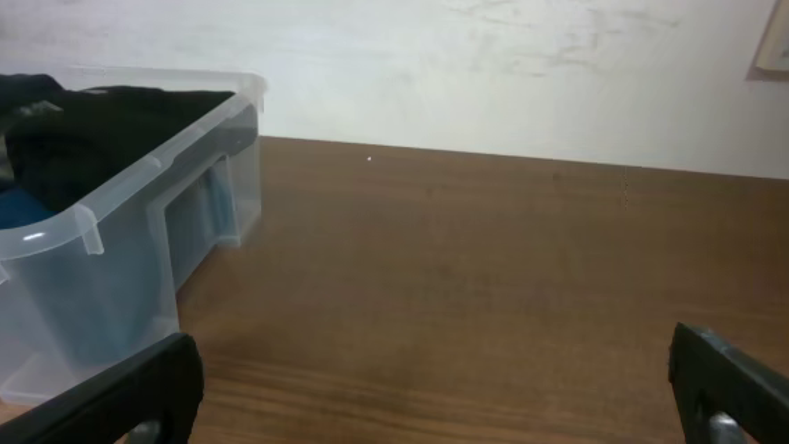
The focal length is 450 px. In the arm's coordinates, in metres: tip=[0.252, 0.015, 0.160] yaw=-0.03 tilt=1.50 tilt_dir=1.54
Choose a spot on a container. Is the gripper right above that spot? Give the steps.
Container: at (84, 271)
Spot straight below the gripper: below the picture
Offset right in the picture ≈ -0.172 m
Offset up in the picture ≈ 0.117 m
Picture right, in the arm's axes = (cos(yaw), sin(yaw)) = (cos(-0.03), sin(-0.03)) = (1.000, -0.030)
Picture up, in the arm's axes = (-sin(yaw), cos(yaw)) = (0.030, 1.000)
Move = offset right × picture right + offset up × picture up = -0.172 × (1.000, -0.030) + 0.117 × (0.030, 1.000) = (-0.168, 0.122) m
New position = tip + move = (0.252, 0.015) + (-0.168, 0.122) = (0.084, 0.137) m
Length of the move = √((-0.168)² + 0.122²) = 0.208 m
Lined up (within 0.02 m)? 0.208 ≥ 0.02, so no
